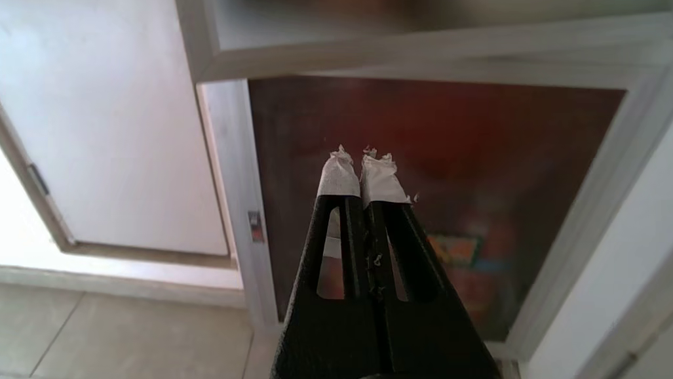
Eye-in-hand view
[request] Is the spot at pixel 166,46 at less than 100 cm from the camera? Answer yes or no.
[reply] yes
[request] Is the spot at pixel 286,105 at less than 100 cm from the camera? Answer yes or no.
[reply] yes
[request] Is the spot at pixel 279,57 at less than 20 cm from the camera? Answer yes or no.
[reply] no
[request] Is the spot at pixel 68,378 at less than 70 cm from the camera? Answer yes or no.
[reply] no
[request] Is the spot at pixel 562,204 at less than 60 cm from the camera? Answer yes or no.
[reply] no
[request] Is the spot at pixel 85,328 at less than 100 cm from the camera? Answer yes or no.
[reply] no
